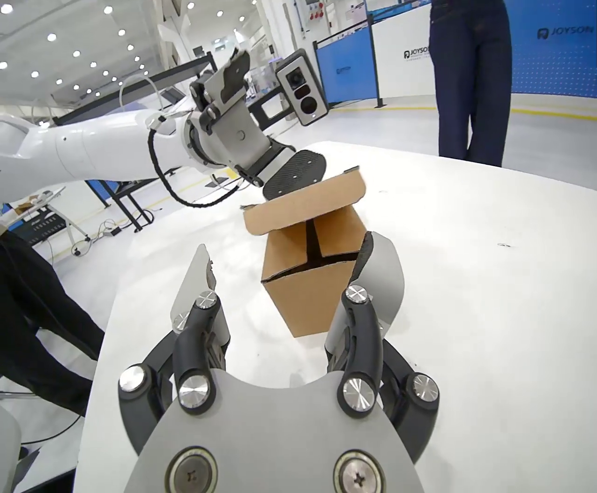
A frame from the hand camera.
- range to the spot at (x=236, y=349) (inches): 8.8
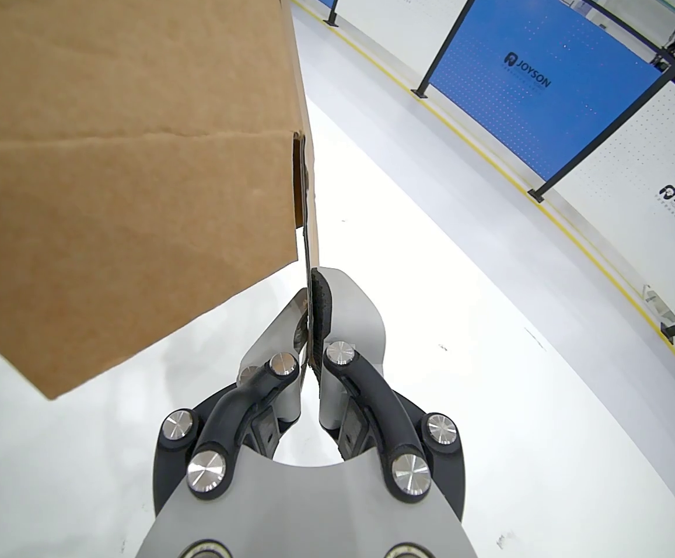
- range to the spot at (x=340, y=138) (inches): 17.1
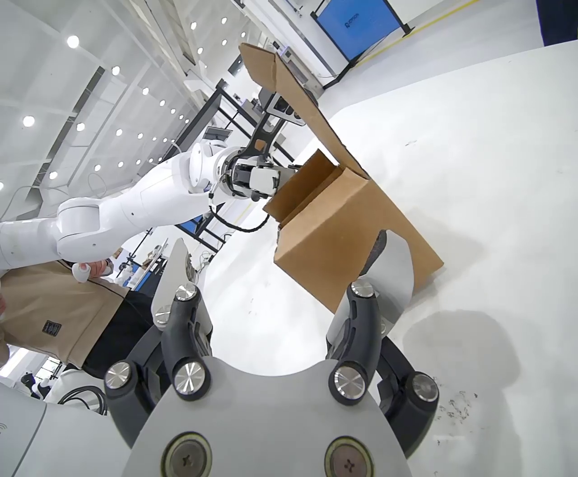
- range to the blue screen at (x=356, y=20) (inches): 107.2
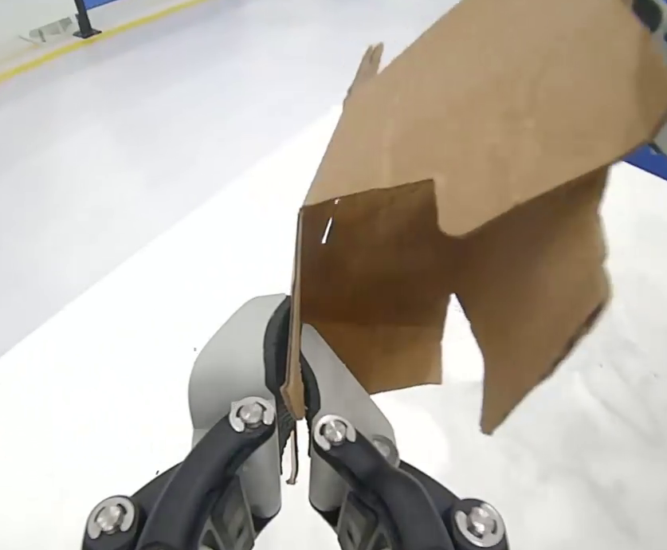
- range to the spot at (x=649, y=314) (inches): 16.6
